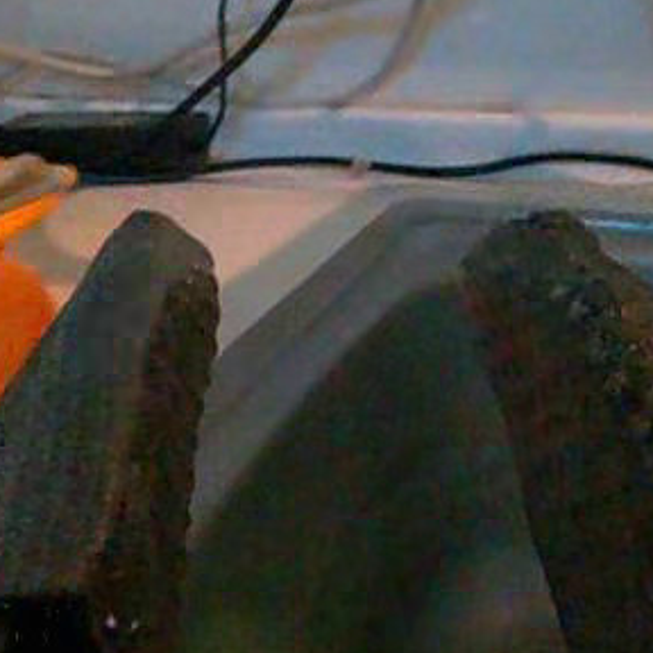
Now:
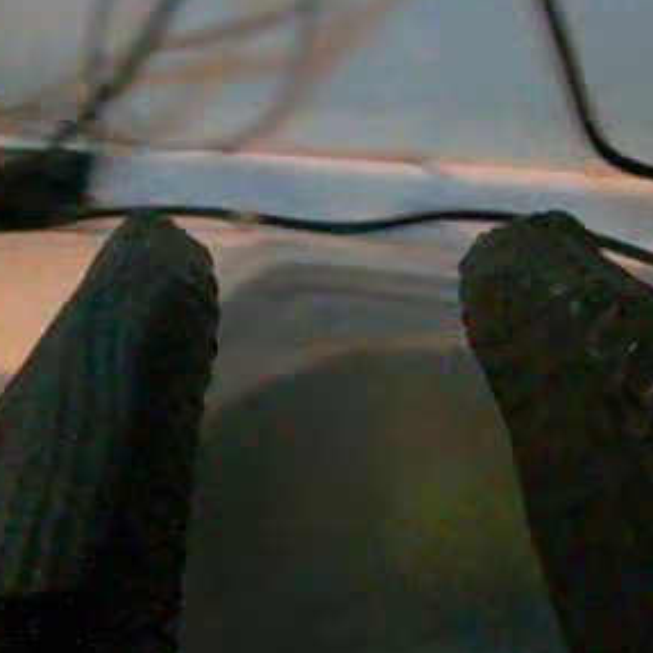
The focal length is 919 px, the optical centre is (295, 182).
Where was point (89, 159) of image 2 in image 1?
[214, 119]
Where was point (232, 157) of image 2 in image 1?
[348, 112]
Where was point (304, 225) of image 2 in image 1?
[417, 170]
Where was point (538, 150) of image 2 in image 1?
[635, 95]
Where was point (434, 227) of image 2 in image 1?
[534, 169]
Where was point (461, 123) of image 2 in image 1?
[561, 73]
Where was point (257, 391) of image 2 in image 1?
[417, 300]
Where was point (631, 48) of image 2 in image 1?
out of view
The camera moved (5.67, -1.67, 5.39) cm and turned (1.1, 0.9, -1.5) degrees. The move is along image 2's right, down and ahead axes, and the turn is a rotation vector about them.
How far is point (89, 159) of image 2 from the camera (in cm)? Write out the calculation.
Same point in image 1: (214, 119)
Lens distortion: small
Without the rotation = (214, 119) rotated by (-1.1, -0.9, 1.5) degrees = (201, 134)
Disparity in x = 201 − 89 = 112 px
Pixels from centre = 201 − 295 = -94 px
Depth = (focal length × move right − pixels from centre × move ahead) / disparity = (919 × 5.67 − (-94) × 5.39) / 112 = (5210.73 − (-506.66)) / 112 = 5717.39 / 112 = 51.0 cm
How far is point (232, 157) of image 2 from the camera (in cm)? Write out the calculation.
Same point in image 1: (348, 112)
Lens distortion: small
Without the rotation = (348, 112) rotated by (-1.1, -0.9, 1.5) degrees = (335, 131)
Disparity in x = 335 − 232 = 103 px
Pixels from centre = 335 − 295 = 40 px
Depth = (focal length × move right − pixels from centre × move ahead) / disparity = (919 × 5.67 − 40 × 5.39) / 103 = (5210.73 − 215.6) / 103 = 4995.13 / 103 = 48.5 cm
